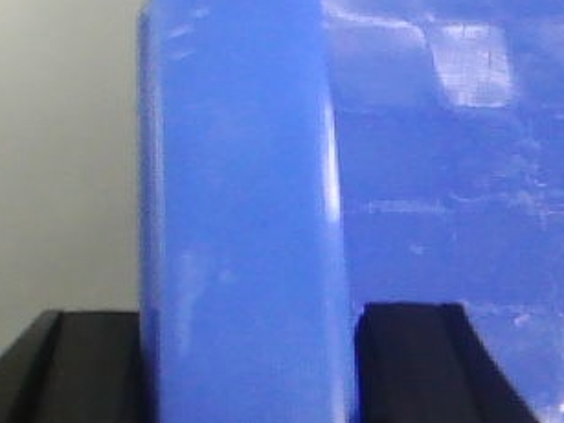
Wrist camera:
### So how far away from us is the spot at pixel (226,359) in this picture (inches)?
3.5 in

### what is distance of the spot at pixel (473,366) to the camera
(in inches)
3.8 in

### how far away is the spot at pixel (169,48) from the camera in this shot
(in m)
0.092 m

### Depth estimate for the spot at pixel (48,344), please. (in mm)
99 mm

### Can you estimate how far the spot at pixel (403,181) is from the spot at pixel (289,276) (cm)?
21.1 cm

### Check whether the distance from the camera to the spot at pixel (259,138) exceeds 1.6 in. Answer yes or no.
yes

